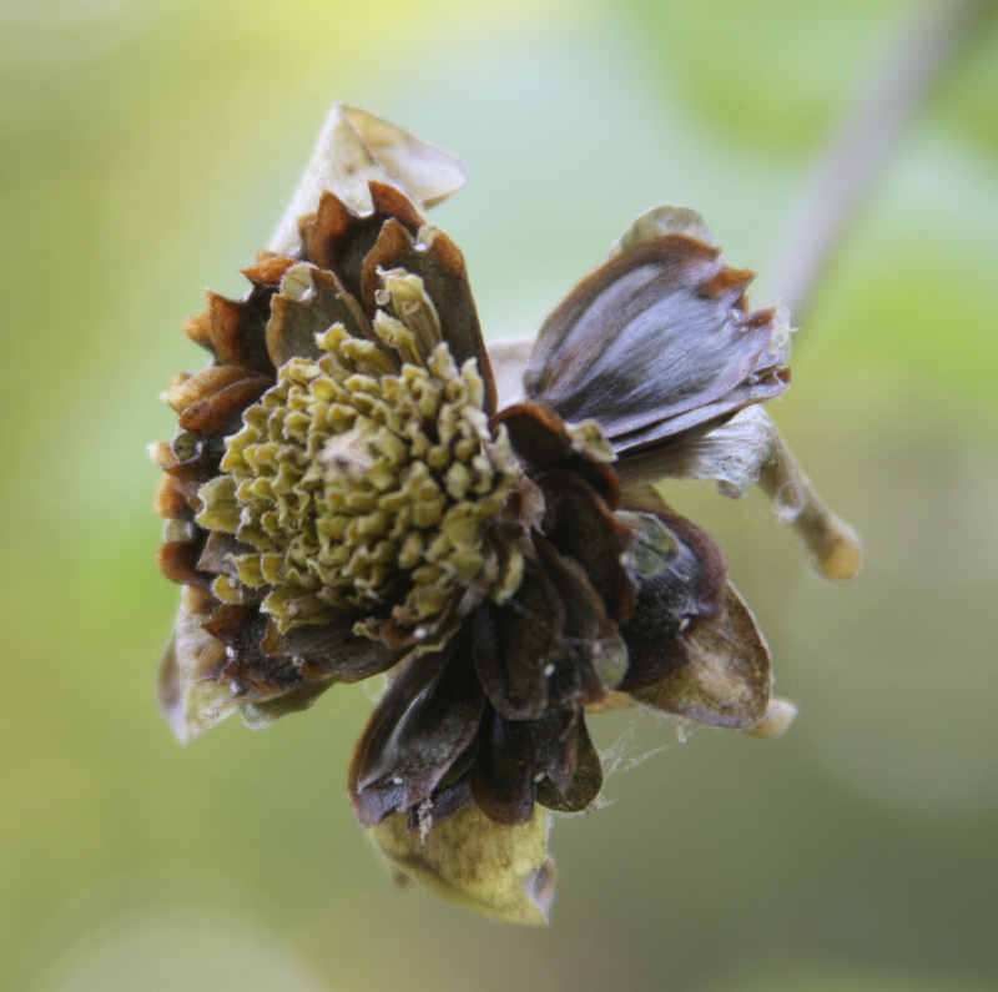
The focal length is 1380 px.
- Edge to edge, how wide is the flower center located at (369, 489), in mm? Answer in JSON.
- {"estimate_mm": 12}
- How much is the width of the silphium perfoliatum specimen located at (470, 513), in mm? Answer in JSON.
- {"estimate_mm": 25}
- The flower center located at (369, 489) is how far from the silphium perfoliatum specimen located at (470, 513), in mm? Answer in JSON.
- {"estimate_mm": 4}
